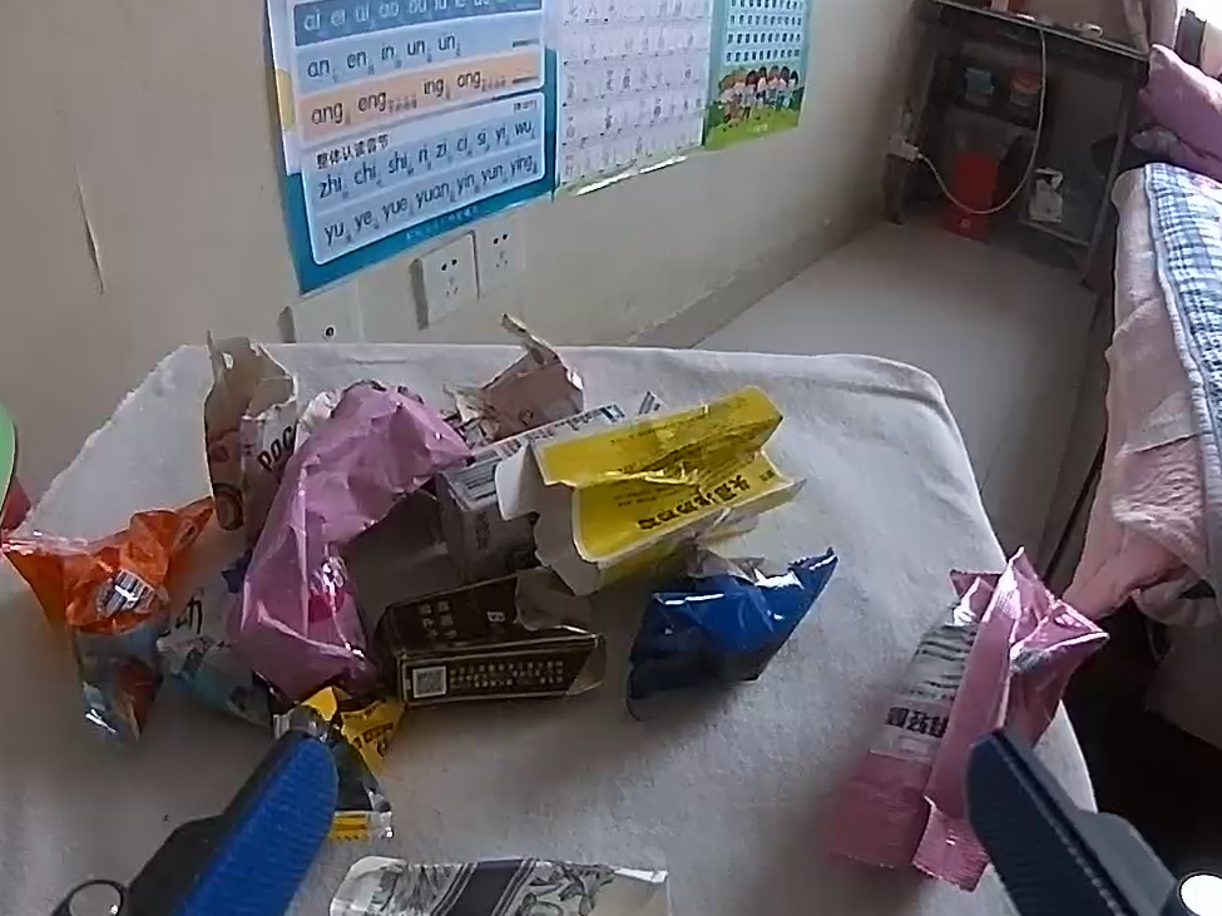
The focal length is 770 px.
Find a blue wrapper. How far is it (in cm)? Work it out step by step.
Position in the image: (728, 617)
Edge pixels: (731, 682), (733, 560)
Size in the image = √((733 − 731)² + (682 − 560)²) = 122 px
Actual size ≈ 4.6 cm
Distance = focal length × actual size / size in the image = 770 × 4.6 / 122 = 29.0 cm
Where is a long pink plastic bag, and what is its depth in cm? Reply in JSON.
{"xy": [387, 441], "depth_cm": 29.3}
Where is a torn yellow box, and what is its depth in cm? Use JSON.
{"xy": [617, 498], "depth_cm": 29.0}
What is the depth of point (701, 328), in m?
1.415
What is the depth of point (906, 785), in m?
0.227
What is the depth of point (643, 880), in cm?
20.5
